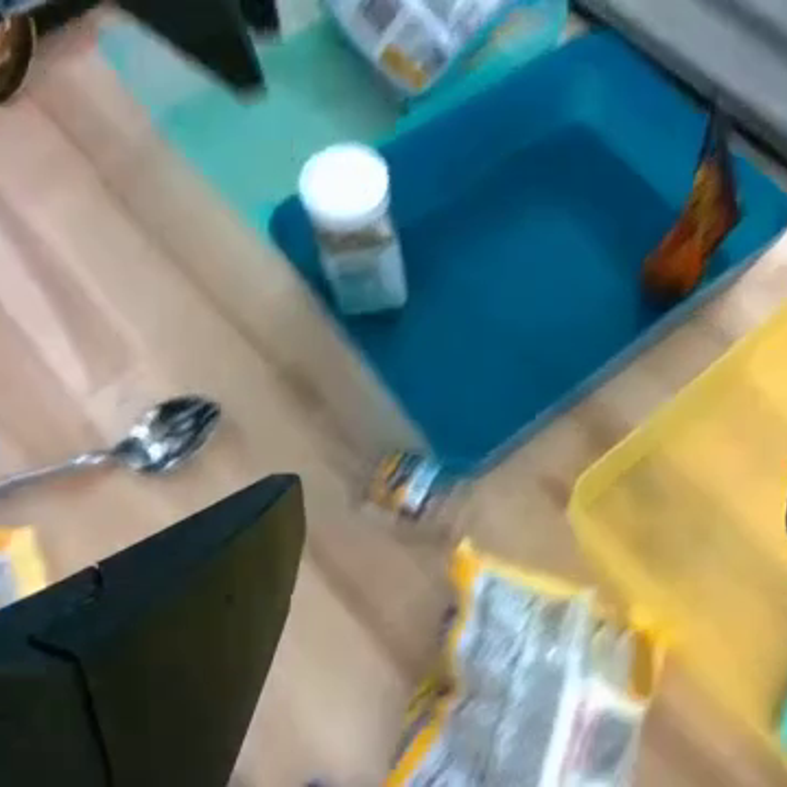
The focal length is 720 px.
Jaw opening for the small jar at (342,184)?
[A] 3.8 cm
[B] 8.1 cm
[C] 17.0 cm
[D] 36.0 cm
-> A
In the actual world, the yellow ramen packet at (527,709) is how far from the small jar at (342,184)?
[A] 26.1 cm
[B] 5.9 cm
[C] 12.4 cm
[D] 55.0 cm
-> A
